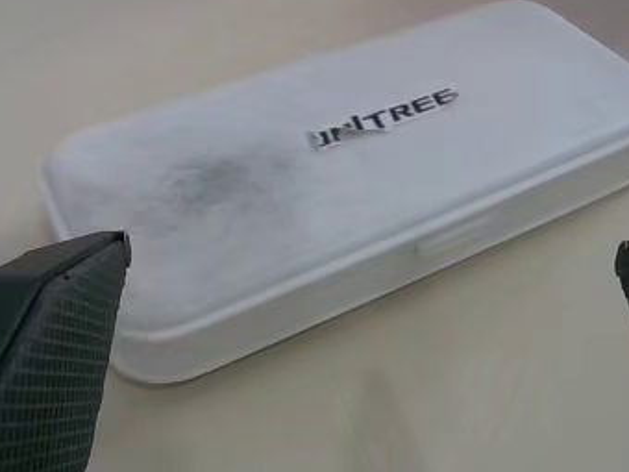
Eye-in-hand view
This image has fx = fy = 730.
Query: Depth of the point at x=481, y=126 from the viewer? [centimeters] Write numbers in words.
Result: twenty centimetres
Query: i need the depth for the point at x=528, y=110
[centimeters] Write numbers in words.
Result: twenty centimetres
Query: What is the depth value of the point at x=470, y=195? [centimeters] Write numbers in words.
Result: eighteen centimetres
Query: I want to know how far the point at x=106, y=193 is from the camera. [centimeters] Write numbers in words.
Result: eighteen centimetres
Query: what depth is the point at x=424, y=169 at
[centimeters] Write numbers in words.
Result: eighteen centimetres
Query: Give me the range from the camera to the point at x=224, y=115. [centimeters] Write numbers in words.
Result: twenty centimetres
Query: Depth to the point at x=552, y=217, please. [centimeters] Write numbers in words.
Result: twenty centimetres
